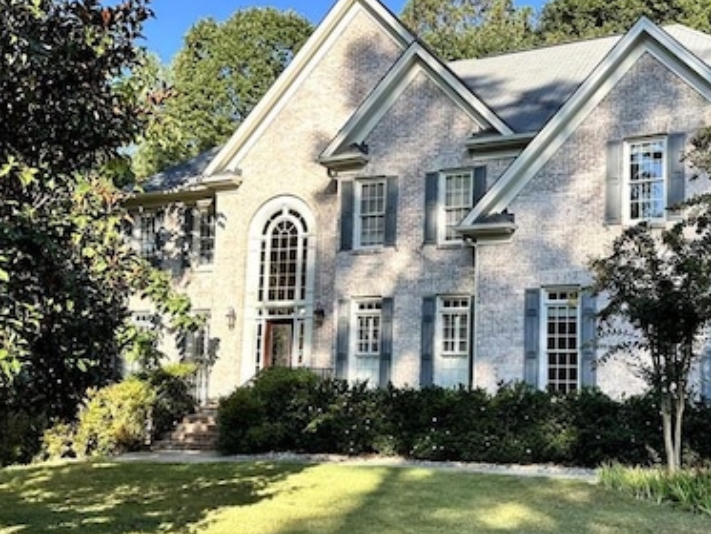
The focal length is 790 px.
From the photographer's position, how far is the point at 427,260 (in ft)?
57.4

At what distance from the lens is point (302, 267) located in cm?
2035

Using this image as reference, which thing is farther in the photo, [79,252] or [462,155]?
[462,155]

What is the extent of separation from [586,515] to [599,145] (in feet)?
28.8

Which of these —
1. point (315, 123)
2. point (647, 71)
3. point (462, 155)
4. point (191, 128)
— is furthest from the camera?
point (191, 128)

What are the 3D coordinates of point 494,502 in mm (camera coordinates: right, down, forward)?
(1618, 2744, 8934)

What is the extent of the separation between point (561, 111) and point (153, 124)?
10.4 meters

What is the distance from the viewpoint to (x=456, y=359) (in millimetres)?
16651

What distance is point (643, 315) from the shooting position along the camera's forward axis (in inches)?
394

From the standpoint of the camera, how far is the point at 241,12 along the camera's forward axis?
3733 cm

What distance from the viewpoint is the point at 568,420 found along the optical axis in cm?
1267

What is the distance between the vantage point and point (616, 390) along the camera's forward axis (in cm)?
1381

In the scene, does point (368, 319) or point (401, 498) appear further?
point (368, 319)

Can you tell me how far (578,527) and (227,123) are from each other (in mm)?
31483

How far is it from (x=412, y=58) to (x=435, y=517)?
41.4 ft

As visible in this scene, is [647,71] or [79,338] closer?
[79,338]

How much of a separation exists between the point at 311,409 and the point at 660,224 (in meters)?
7.50

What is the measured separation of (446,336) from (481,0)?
27.9 metres

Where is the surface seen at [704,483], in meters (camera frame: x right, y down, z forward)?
(4.06, 2.52, 8.67)

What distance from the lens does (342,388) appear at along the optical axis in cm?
1579

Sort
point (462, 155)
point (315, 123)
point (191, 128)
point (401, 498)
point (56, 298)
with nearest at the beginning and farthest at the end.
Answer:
point (56, 298) → point (401, 498) → point (462, 155) → point (315, 123) → point (191, 128)

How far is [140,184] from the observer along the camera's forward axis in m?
23.8

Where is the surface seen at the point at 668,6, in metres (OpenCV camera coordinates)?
(13.82, -11.51, 34.16)
